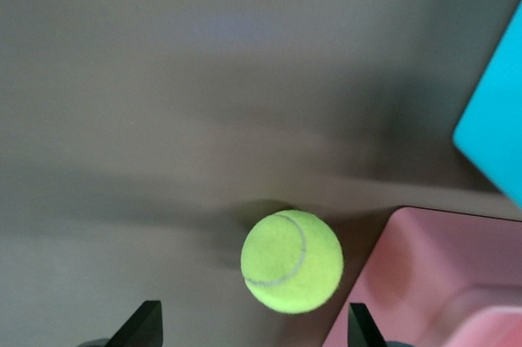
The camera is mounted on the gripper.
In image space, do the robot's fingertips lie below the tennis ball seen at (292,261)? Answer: yes
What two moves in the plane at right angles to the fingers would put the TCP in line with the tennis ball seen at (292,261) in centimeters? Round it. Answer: right 2 centimetres, then up 1 centimetre
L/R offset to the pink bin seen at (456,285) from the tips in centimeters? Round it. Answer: right 11 centimetres
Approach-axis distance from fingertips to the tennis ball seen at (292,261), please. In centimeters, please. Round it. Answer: 3 centimetres
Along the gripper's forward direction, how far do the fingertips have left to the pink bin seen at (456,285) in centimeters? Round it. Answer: 2 centimetres
